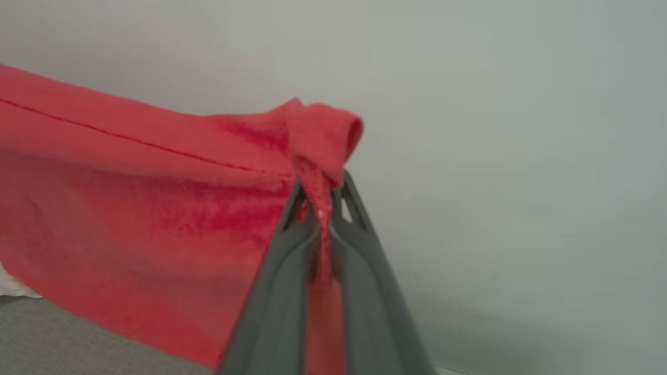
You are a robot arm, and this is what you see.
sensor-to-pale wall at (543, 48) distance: 21.1 cm
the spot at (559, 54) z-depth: 21.2 cm
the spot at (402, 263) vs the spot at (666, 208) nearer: The spot at (666, 208)
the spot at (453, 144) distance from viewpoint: 26.5 cm
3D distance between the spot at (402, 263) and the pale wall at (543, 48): 23.2 cm
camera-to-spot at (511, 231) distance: 31.3 cm
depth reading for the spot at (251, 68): 24.7 cm
